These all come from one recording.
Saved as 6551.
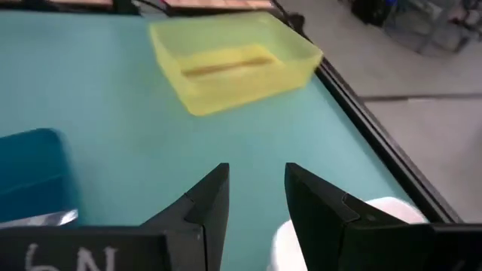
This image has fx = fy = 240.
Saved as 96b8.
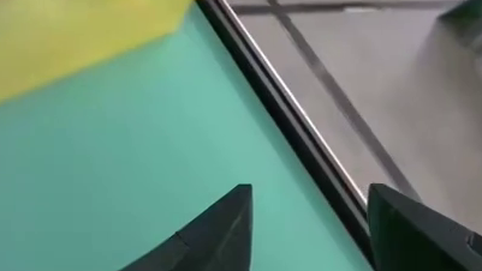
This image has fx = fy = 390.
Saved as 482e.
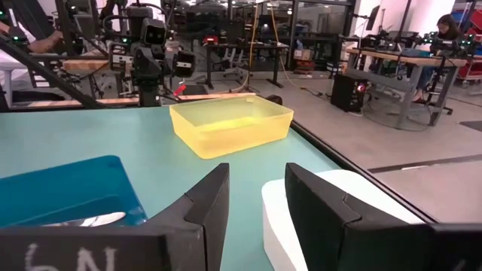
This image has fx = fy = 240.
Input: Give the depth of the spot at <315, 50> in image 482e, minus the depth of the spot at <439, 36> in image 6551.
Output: 279.6 cm.
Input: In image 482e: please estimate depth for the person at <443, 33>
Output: About 301.0 cm.
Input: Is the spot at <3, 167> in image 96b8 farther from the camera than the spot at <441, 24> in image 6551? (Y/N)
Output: N.
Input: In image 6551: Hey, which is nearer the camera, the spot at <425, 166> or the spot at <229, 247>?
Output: The spot at <229, 247>.
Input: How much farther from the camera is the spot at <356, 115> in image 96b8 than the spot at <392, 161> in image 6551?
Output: 138.3 cm.
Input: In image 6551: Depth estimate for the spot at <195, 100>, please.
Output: About 34.7 cm.
